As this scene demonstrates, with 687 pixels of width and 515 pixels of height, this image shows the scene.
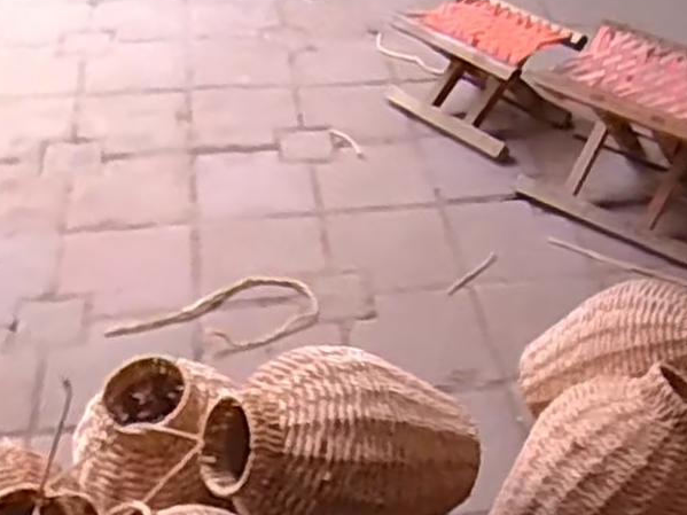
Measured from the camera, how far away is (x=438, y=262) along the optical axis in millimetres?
1431

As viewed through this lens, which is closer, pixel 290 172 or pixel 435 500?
pixel 435 500

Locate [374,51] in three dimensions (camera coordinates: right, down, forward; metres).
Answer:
(0.070, -0.458, 2.025)

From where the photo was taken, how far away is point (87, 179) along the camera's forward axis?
1597 mm

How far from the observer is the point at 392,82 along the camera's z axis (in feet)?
6.191

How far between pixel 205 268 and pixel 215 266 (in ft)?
0.047

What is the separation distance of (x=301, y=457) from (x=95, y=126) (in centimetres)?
114.5

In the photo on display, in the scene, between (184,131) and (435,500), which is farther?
(184,131)

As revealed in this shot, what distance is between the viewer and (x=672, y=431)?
2.758 feet

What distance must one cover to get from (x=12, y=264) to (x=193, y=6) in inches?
36.71

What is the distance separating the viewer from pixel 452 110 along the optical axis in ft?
5.774

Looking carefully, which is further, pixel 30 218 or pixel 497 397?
pixel 30 218

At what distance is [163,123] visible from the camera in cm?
172.8

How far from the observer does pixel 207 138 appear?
1.700 meters

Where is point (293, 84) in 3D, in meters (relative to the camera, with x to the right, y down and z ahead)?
(-0.102, -0.353, 1.872)

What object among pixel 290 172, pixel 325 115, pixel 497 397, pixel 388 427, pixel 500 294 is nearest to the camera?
pixel 388 427

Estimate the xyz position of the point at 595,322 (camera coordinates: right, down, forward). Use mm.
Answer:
(287, 74, 1018)

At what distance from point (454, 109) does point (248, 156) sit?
41.3 cm

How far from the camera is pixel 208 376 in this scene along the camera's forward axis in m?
0.894

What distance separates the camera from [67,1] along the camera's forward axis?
213.2 centimetres

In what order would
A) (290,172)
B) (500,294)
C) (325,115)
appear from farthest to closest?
1. (325,115)
2. (290,172)
3. (500,294)

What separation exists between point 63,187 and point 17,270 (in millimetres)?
219

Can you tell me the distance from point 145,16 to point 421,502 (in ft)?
5.150
